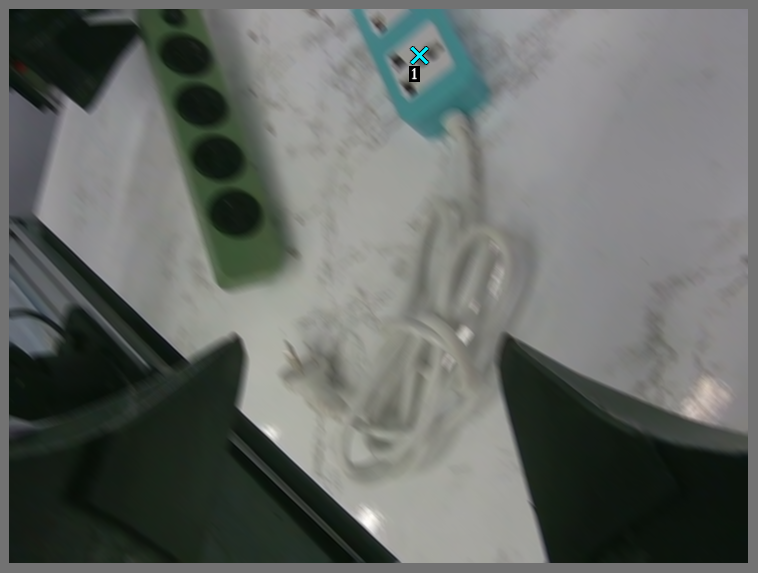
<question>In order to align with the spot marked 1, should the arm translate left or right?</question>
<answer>Right.</answer>
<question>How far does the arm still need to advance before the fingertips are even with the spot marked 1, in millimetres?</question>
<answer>189 mm.</answer>
